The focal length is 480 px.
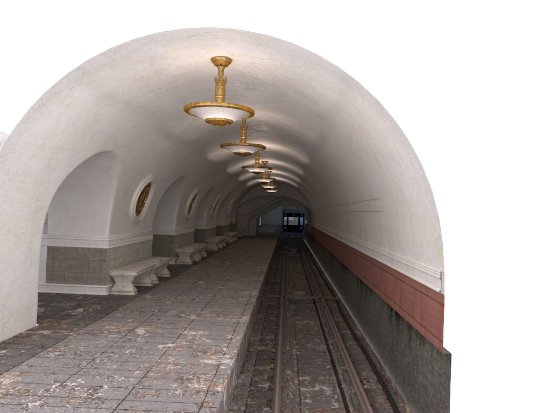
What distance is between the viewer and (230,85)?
8213 millimetres

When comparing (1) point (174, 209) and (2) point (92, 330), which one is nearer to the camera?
(2) point (92, 330)

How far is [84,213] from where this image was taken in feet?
32.8

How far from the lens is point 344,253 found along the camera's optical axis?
49.7 feet

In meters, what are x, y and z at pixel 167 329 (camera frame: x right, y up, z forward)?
(-1.66, -1.88, 7.31)

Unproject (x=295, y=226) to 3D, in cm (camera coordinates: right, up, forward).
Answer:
(178, -183, 4327)

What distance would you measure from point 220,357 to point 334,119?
4232 millimetres

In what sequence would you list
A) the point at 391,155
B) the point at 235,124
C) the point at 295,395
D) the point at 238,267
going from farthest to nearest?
the point at 238,267 → the point at 235,124 → the point at 295,395 → the point at 391,155

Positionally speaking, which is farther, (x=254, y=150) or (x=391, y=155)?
(x=254, y=150)

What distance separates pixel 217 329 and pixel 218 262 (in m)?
9.61

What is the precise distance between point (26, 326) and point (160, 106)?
13.5 ft

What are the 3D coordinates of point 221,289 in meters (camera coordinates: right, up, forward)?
(-1.27, -1.95, 11.19)

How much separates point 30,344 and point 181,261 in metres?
9.85

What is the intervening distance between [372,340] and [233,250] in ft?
42.0

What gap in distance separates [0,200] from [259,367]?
17.1 feet

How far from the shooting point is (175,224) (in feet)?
52.7

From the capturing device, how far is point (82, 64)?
5698mm

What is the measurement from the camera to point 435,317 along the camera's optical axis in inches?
230

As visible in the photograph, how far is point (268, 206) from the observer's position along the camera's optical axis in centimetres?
3615

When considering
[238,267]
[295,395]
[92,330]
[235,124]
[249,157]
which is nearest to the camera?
[92,330]

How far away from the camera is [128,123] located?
8289mm

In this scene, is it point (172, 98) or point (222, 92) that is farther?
point (172, 98)

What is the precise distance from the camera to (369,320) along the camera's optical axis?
10775mm
